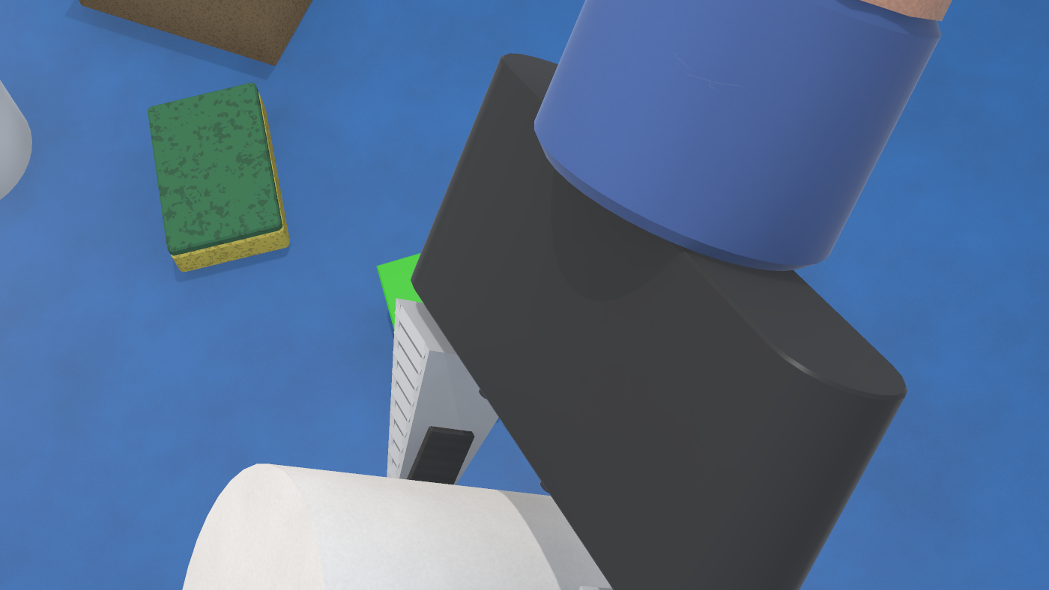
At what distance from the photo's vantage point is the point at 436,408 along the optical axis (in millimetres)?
387

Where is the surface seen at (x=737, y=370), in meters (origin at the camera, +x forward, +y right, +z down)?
(0.281, 0.036, 0.013)

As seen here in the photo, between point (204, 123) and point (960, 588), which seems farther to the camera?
point (204, 123)

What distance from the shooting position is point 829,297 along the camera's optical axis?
2.644 feet

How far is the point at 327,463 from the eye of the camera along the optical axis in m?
0.791

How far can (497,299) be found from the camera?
35.4 centimetres

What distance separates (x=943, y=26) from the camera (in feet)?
2.854

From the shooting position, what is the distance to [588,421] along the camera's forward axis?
317 millimetres

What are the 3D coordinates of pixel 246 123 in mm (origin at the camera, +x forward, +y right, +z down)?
(852, -142, -88)

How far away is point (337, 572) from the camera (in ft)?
1.051

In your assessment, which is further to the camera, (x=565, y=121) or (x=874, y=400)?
(x=565, y=121)

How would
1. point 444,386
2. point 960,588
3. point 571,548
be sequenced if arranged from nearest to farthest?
point 571,548 → point 444,386 → point 960,588

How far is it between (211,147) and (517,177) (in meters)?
0.519

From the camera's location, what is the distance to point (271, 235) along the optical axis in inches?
32.67

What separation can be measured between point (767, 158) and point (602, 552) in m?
0.078

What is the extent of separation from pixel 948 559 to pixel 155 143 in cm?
43.8

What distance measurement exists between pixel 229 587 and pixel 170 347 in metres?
0.484
